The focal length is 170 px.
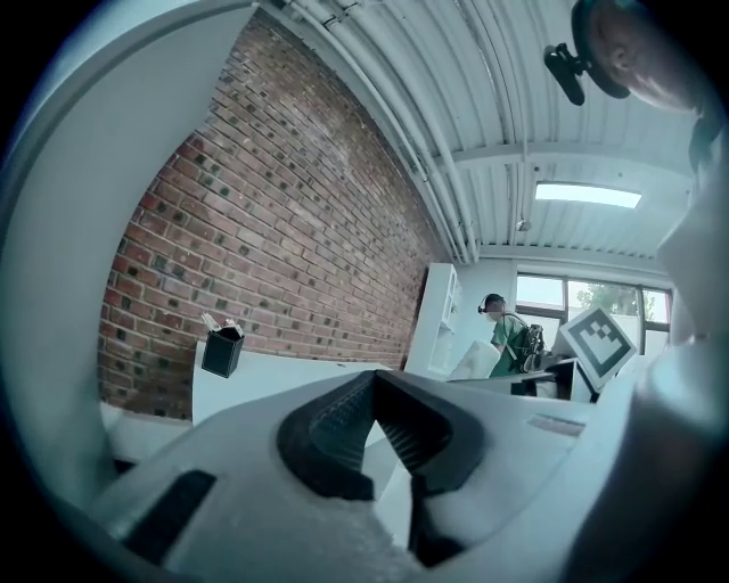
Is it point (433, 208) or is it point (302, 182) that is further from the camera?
point (433, 208)

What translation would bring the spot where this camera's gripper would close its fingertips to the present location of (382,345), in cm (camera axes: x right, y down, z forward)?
(8.6, 45.1, 133.6)

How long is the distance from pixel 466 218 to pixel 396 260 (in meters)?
1.129

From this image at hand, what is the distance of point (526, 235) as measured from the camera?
6.710ft

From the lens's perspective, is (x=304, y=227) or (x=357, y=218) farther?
(x=357, y=218)

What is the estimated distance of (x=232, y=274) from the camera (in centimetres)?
58.0

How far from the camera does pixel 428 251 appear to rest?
2.041 meters

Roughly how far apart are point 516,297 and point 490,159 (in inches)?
86.12

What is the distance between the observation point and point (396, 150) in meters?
1.337

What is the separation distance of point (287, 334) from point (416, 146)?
1.716 metres

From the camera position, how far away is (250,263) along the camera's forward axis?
0.629m

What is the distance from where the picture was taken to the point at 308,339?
883 millimetres

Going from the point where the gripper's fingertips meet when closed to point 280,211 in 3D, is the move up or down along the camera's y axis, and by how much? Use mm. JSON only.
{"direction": "up", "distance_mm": 407}

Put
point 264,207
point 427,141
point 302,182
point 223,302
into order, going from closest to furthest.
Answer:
point 223,302
point 264,207
point 302,182
point 427,141

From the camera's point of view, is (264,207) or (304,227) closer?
(264,207)

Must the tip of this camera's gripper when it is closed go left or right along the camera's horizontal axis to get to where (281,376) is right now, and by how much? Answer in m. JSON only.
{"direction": "left", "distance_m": 0.343}

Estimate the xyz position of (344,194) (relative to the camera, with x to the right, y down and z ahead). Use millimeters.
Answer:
(-164, -576, 973)

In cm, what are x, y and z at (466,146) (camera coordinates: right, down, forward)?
(95.8, -142.9, 130.7)

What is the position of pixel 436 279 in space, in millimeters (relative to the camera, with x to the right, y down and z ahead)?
(725, -90, 1833)

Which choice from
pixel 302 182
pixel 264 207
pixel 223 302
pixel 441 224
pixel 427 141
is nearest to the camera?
pixel 223 302

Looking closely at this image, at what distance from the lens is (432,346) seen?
162.4cm

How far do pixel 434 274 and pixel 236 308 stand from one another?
1.805m

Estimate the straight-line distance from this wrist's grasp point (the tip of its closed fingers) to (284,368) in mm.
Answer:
705

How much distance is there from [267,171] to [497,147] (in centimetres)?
191.2

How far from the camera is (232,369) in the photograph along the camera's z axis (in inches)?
16.25

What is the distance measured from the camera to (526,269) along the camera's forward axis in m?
2.360

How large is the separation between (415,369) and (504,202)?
7.529 ft
